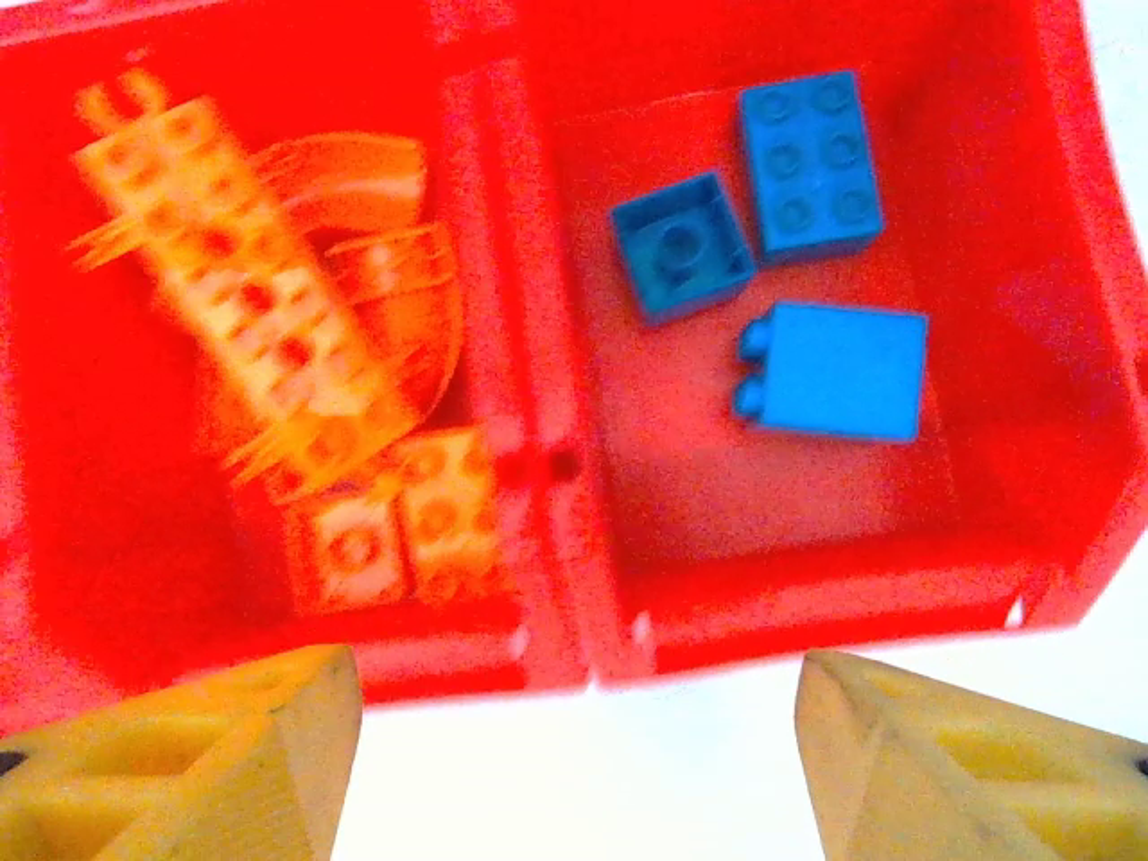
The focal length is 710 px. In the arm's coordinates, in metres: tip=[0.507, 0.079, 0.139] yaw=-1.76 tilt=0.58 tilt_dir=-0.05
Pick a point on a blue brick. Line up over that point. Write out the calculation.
Blue brick: at (843, 368)
Going straight down, the gripper lands at: (602, 616)
Offset right in the picture ~ 0.059 m
Offset up in the picture ~ 0.058 m
Picture right, in the arm's axes = (cos(yaw), sin(yaw)) = (cos(-1.76), sin(-1.76)) = (-0.188, -0.982)
Picture up, in the arm's axes = (-sin(yaw), cos(yaw)) = (0.982, -0.188)
Move = offset right * picture right + offset up * picture up = 0.059 * (-0.188, -0.982) + 0.058 * (0.982, -0.188) = (0.046, -0.069) m
Goal = tip + move = (0.507, 0.079) + (0.046, -0.069) = (0.553, 0.010) m
Distance to move = sqrt(0.046**2 + (-0.069)**2) = 0.083 m
Lined up before moving (within 0.02 m)? 0.083 >= 0.02, so no
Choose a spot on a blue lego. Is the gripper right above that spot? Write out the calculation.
Blue lego: at (802, 126)
Going straight down, the gripper lands at: (602, 616)
Offset right in the picture ~ 0.054 m
Offset up in the picture ~ 0.129 m
Picture right, in the arm's axes = (cos(yaw), sin(yaw)) = (cos(-1.76), sin(-1.76)) = (-0.188, -0.982)
Picture up, in the arm's axes = (-sin(yaw), cos(yaw)) = (0.982, -0.188)
Move = offset right * picture right + offset up * picture up = 0.054 * (-0.188, -0.982) + 0.129 * (0.982, -0.188) = (0.117, -0.077) m
Goal = tip + move = (0.507, 0.079) + (0.117, -0.077) = (0.624, 0.002) m
Distance to move = sqrt(0.117**2 + (-0.077)**2) = 0.140 m
Lined up (within 0.02 m)? 0.140 >= 0.02, so no
